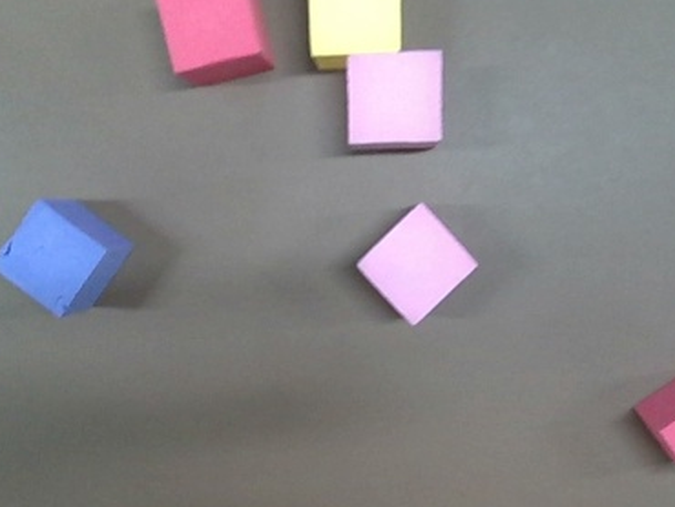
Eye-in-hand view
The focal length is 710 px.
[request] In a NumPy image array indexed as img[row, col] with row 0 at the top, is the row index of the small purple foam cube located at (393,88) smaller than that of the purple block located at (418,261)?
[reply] yes
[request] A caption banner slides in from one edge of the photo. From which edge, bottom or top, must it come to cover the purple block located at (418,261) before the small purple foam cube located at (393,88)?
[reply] bottom
